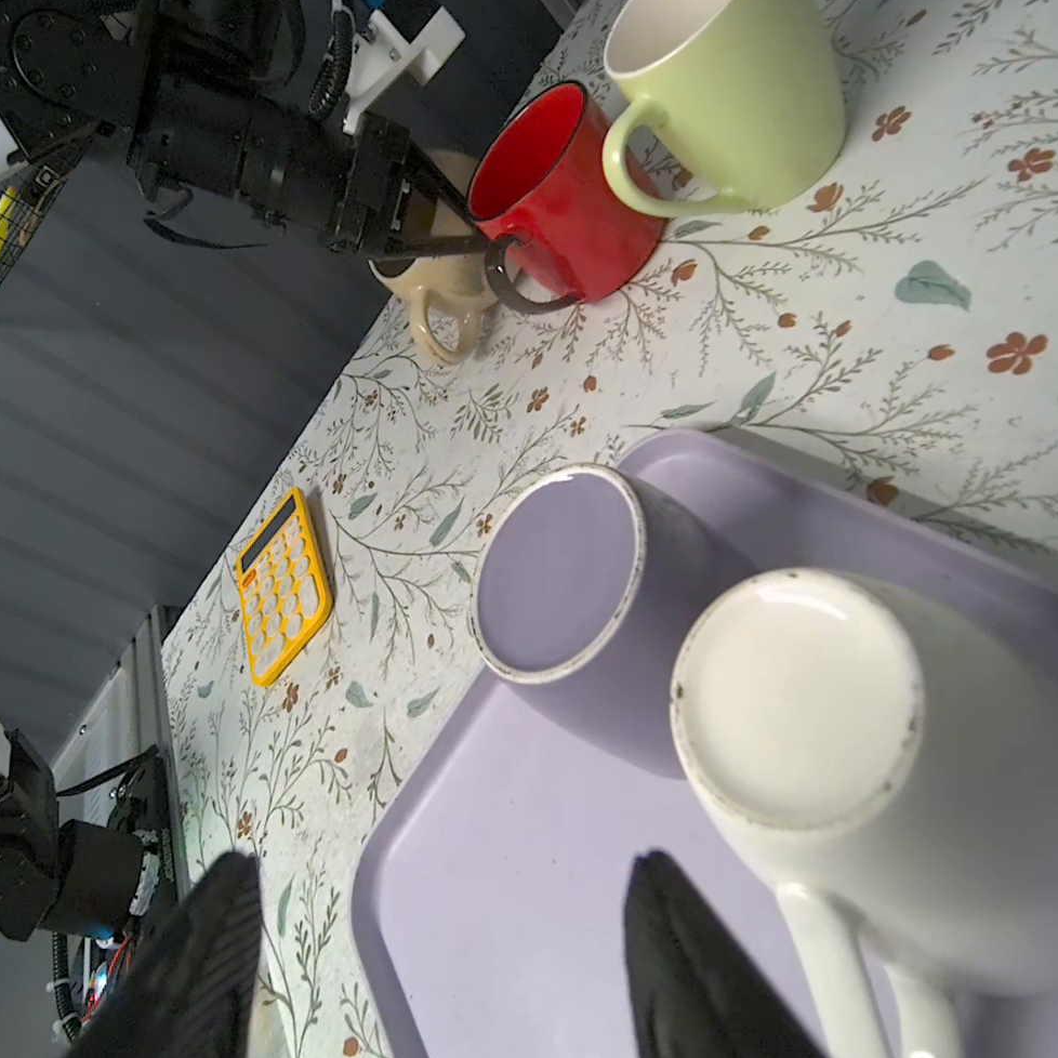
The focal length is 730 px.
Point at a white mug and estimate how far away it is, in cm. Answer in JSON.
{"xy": [798, 693], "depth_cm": 14.9}
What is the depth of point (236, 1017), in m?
0.082
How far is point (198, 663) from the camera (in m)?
0.625
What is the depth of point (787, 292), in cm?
33.8
